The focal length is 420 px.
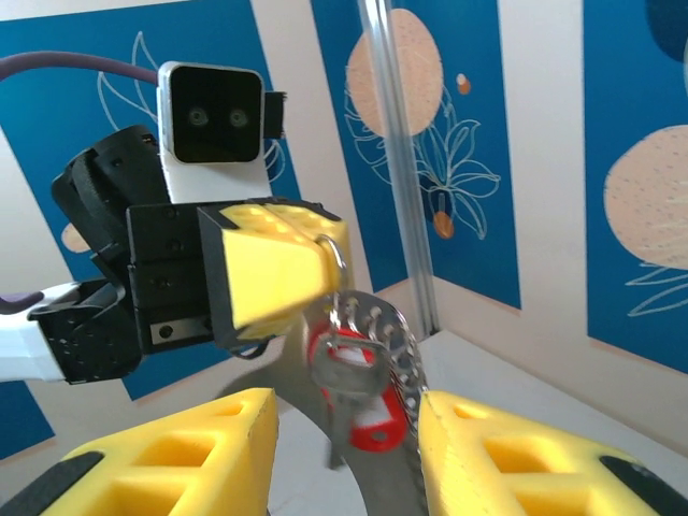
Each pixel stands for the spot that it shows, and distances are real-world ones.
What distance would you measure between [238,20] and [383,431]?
2.462 ft

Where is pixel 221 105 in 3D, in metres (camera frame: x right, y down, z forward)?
(-0.054, -0.068, 0.188)

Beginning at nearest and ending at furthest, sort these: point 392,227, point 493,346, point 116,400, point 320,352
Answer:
point 320,352, point 116,400, point 493,346, point 392,227

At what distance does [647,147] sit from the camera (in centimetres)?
48.9

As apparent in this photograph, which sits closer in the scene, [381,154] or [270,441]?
[270,441]

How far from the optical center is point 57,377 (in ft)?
0.934

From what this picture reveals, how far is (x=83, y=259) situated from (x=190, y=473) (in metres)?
0.727

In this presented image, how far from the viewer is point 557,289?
0.673m

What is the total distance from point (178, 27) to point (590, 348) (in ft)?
2.697

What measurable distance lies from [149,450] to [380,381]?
3.12 inches

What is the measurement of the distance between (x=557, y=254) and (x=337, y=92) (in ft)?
1.609

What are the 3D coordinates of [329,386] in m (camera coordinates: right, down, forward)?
(-0.004, 0.041, 0.133)

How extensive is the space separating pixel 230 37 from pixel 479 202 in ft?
1.693

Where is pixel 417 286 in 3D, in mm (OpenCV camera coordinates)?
(177, 66, 988)

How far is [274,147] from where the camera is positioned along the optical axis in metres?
0.778

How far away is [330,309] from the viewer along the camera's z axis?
0.454 ft

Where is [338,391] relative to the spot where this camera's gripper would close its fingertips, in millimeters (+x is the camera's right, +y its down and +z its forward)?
(-3, 9, 39)

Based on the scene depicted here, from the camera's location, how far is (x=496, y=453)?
0.071 m

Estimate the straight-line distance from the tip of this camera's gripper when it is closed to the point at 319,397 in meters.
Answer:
0.049

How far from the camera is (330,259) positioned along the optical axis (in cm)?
13.8

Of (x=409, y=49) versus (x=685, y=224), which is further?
(x=409, y=49)

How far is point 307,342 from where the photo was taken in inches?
5.37

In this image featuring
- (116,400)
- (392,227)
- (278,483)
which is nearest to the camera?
(278,483)

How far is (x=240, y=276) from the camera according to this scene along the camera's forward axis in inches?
5.68

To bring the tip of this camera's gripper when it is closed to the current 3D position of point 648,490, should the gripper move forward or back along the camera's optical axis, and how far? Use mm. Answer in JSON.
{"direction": "back", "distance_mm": 37}

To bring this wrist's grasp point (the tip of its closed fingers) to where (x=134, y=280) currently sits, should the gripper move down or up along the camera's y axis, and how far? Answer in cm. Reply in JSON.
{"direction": "up", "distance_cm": 2.4}

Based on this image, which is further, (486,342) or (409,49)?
(486,342)
